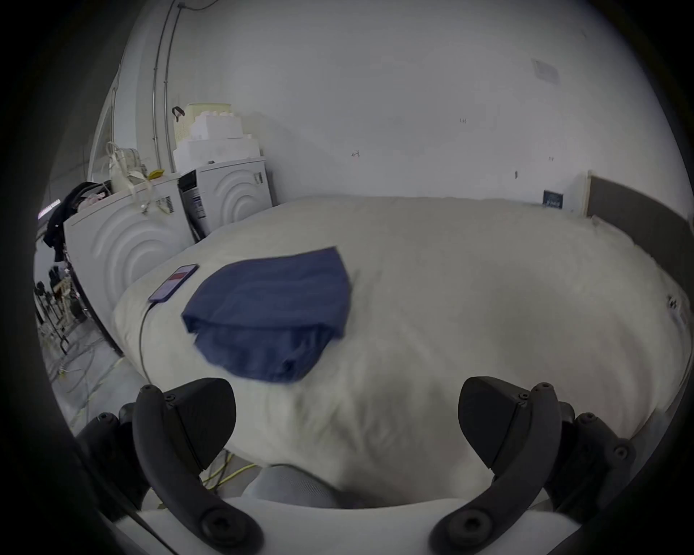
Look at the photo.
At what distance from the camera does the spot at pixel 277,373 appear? 19.2 centimeters, roughly.
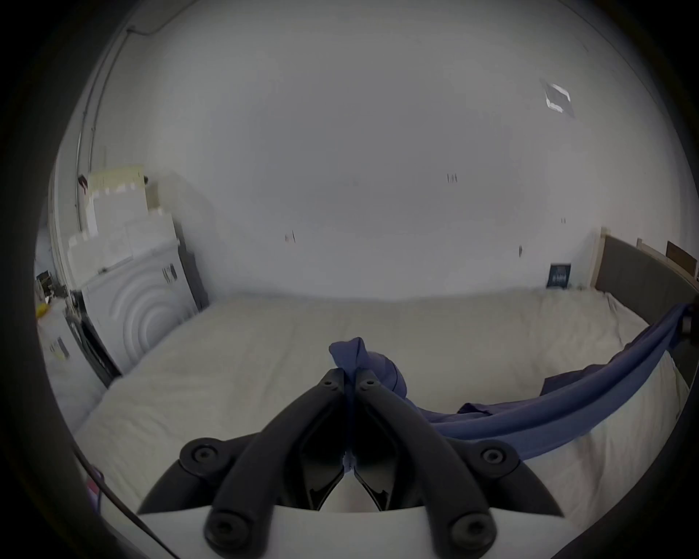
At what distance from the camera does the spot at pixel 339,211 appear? 74.8 centimeters, roughly.
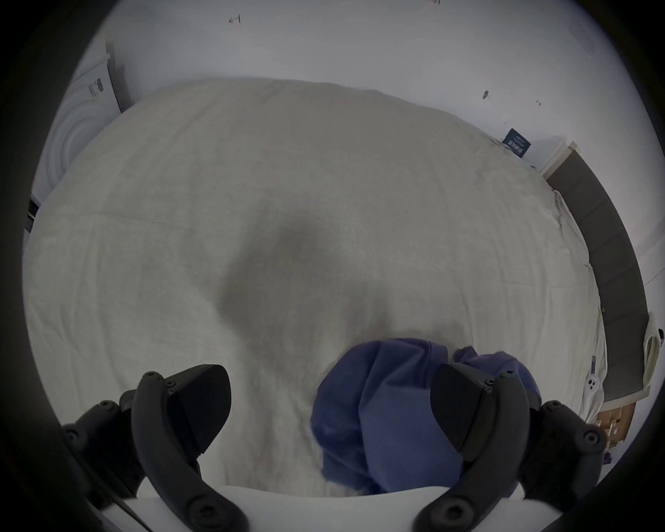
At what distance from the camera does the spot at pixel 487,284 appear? 23.1 centimeters, roughly.
